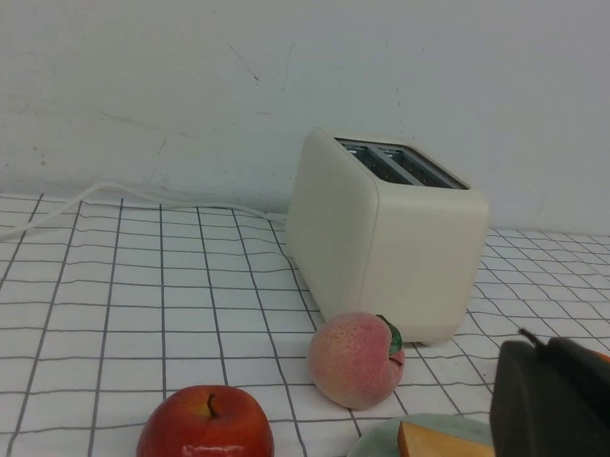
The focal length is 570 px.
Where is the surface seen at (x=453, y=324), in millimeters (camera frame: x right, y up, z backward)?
(138, -89, -529)

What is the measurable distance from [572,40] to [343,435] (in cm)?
66.8

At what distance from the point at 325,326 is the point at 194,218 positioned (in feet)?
1.133

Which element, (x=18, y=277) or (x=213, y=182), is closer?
(x=18, y=277)

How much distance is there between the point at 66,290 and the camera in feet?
1.746

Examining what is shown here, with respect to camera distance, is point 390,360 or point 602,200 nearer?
point 390,360

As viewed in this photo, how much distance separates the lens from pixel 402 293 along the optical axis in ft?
1.631

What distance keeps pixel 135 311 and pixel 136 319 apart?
0.013 m

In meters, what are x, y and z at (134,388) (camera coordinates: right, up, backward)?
(-0.127, -0.119, -0.429)

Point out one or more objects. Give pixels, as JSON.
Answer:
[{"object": "toast", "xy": [433, 443]}]

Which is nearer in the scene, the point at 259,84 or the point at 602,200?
the point at 259,84

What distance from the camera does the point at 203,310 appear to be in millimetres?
543

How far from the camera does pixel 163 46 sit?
0.692 meters

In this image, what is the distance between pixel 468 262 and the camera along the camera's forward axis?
0.504 meters

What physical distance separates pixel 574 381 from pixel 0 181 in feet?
2.460

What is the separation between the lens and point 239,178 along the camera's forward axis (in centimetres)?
78.9

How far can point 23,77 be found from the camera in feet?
2.204

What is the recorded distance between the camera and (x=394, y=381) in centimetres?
43.4
